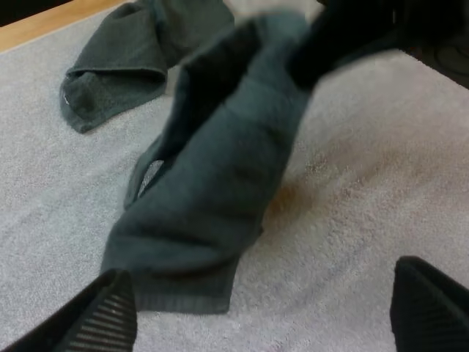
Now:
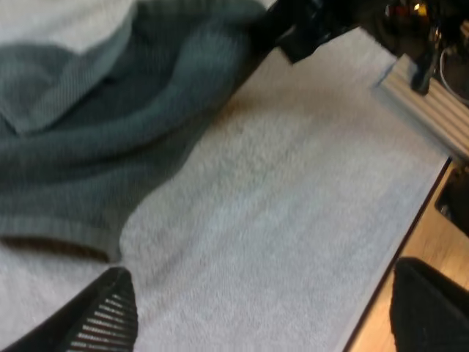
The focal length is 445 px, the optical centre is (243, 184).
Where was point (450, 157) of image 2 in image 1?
out of view
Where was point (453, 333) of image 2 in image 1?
on the gripper
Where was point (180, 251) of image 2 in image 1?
[296, 302]
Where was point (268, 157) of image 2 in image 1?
[376, 215]
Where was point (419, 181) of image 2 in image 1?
out of view
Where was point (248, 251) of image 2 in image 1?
[360, 303]
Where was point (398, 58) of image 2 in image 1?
out of view
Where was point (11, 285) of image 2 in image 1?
[162, 326]
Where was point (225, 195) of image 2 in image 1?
[336, 251]
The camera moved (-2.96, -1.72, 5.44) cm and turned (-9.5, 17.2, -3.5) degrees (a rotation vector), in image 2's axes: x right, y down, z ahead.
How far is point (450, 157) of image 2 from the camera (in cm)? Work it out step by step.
Same point in image 1: out of view, so can't triangulate
Depth ≈ 54.1 cm
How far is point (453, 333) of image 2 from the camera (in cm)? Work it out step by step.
Same point in image 1: it moves with the camera, so can't triangulate
Depth ≈ 7.7 cm
